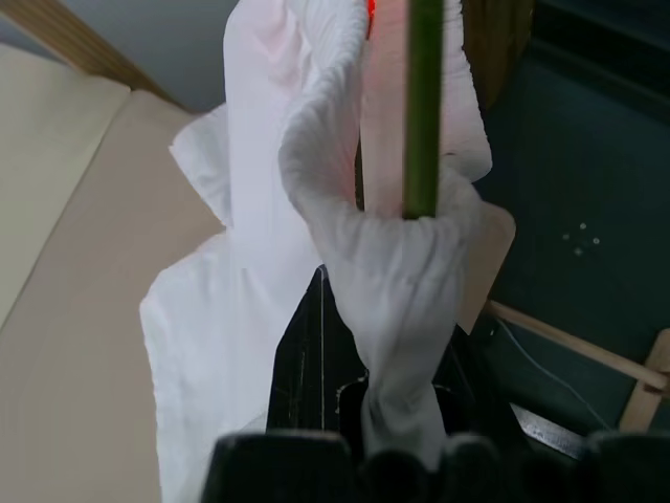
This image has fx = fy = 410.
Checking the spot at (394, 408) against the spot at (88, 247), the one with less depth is the spot at (394, 408).
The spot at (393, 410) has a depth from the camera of 7 cm.
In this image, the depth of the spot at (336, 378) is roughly 6 cm.
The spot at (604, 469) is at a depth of 5 cm.
